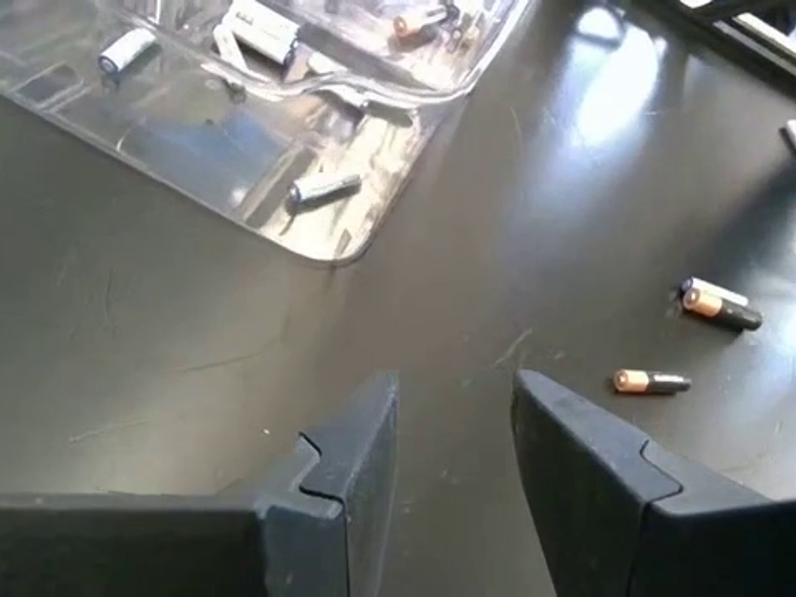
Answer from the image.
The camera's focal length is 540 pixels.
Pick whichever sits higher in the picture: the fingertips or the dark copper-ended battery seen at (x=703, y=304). The dark copper-ended battery seen at (x=703, y=304).
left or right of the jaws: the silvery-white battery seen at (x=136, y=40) Left.
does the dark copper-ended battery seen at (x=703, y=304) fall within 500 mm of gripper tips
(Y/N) Y.
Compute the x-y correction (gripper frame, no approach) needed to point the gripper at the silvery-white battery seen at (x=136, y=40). Left by 0.148 m, then up by 0.089 m.
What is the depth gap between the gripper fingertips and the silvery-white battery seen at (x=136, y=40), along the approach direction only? 0.205 m.
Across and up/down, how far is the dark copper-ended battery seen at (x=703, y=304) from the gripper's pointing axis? Right by 0.165 m, then down by 0.052 m.
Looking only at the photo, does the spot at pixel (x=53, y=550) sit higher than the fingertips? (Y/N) N.
